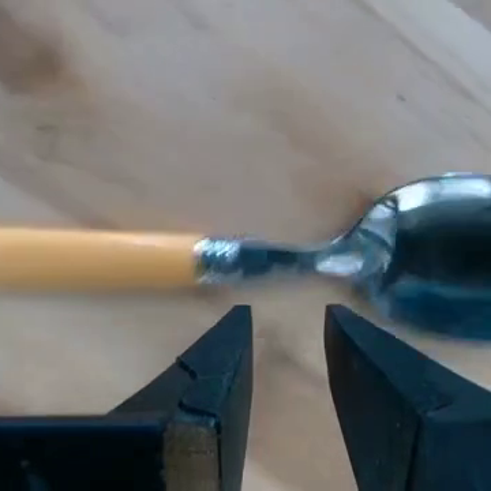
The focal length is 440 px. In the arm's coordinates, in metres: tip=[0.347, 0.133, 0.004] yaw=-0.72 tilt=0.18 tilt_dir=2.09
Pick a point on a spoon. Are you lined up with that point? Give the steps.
Spoon: at (283, 259)
Where the gripper would land: (298, 302)
Offset right in the picture: about -0.005 m
Offset up in the picture: about 0.013 m
Picture right, in the arm's axes = (cos(yaw), sin(yaw)) = (cos(-0.72), sin(-0.72)) = (0.752, -0.659)
Picture up, in the arm's axes = (-sin(yaw), cos(yaw)) = (0.659, 0.752)
Move = offset right * picture right + offset up * picture up = -0.005 * (0.752, -0.659) + 0.013 * (0.659, 0.752) = (0.005, 0.013) m
Target = tip + move = (0.347, 0.133) + (0.005, 0.013) = (0.352, 0.146) m
Length of the move = sqrt(0.005^2 + 0.013^2) = 0.014 m
Lined up (within 0.02 m)? 0.014 < 0.02, so yes
